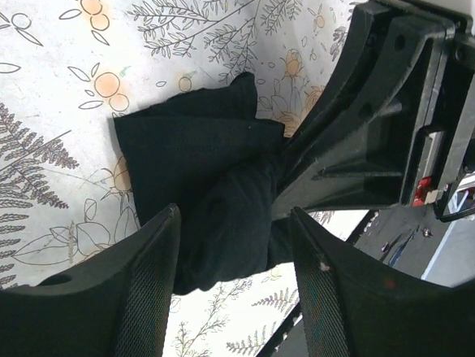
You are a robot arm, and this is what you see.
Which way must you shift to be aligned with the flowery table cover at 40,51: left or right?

left

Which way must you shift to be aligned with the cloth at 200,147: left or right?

left

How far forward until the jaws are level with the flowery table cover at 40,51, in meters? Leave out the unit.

0.052

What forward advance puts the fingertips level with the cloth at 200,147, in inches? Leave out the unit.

1.8

